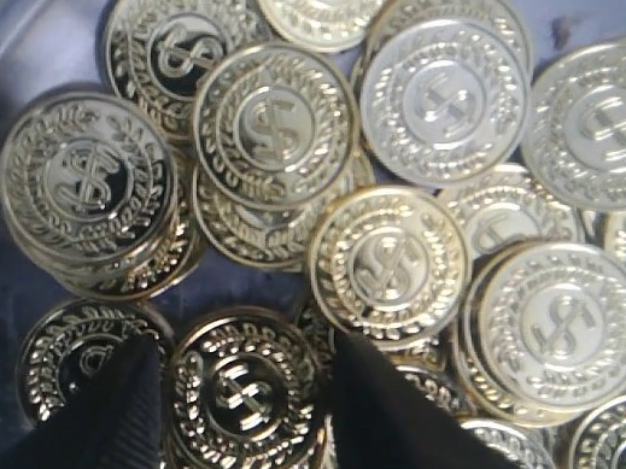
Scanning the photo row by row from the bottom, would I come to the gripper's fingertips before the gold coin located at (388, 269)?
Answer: Yes.
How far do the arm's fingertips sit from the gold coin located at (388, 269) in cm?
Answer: Around 4 cm, I'd say.
